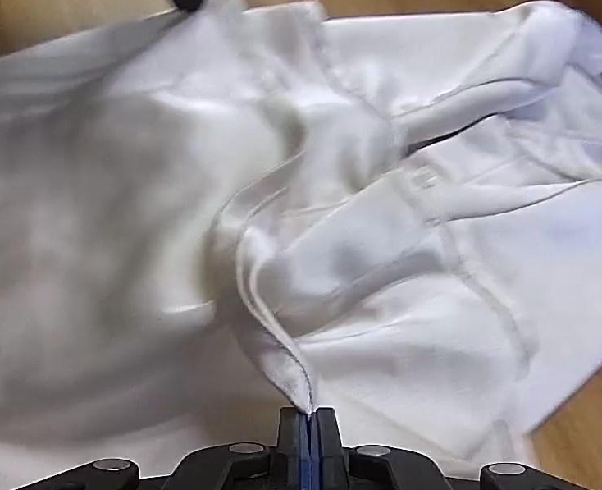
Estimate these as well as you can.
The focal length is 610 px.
how far behind the shirt near (27, 277), depth-wise, is the surface at (179, 71) (mm)? Return JSON.
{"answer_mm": 55}
Guess how far the surface at (376, 418) is from the lens. (in mm) Return JSON.
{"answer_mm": 194}
how far apart the shirt near (27, 277) and the surface at (179, 71)
(in mm) Return JSON.
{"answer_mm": 110}
